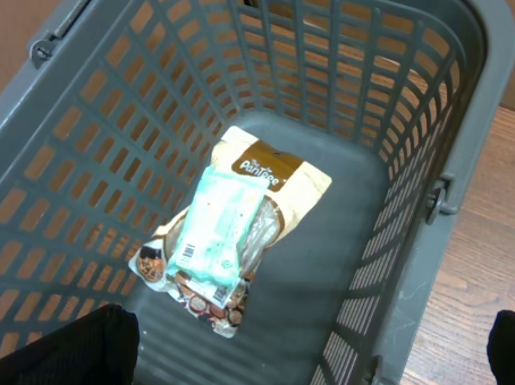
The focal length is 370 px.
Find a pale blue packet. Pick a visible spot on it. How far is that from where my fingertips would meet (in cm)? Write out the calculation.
Where the fingertips would meet: at (305, 326), depth ≈ 9.5 cm
Pale blue packet: at (230, 191), depth ≈ 41.7 cm
Forward = object depth - fingertip depth = 41.7 - 9.5 = 32.2 cm
Right of the fingertips ≈ -8.7 cm
Down from the fingertips ≈ -3.9 cm
Straight-line distance = √(forward² + right² + down²) = √(32.2² + (-8.7)² + (-3.9)²) = 33.6 cm
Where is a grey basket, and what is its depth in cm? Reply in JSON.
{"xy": [359, 76], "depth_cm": 36.0}
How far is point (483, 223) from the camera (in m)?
0.468
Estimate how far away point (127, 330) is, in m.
0.098
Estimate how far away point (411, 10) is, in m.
0.268
